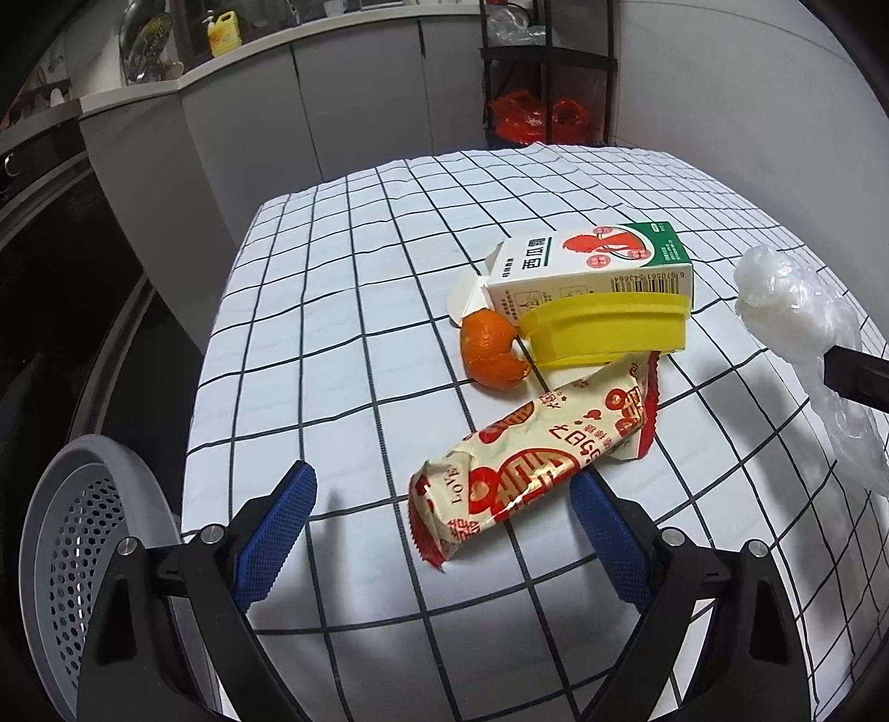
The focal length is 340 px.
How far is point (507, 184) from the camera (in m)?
0.306
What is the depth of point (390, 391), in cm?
16.0
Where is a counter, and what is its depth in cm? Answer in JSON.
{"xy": [361, 249], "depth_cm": 24.6}
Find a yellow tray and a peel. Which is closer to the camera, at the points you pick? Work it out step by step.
Yellow tray: at (605, 328), depth ≈ 10.3 cm
Peel: at (492, 347), depth ≈ 14.4 cm
Comparison: 10.3 < 14.4
Answer: yellow tray
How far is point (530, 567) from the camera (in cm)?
10.6
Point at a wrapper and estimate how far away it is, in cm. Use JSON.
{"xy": [528, 456], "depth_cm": 10.1}
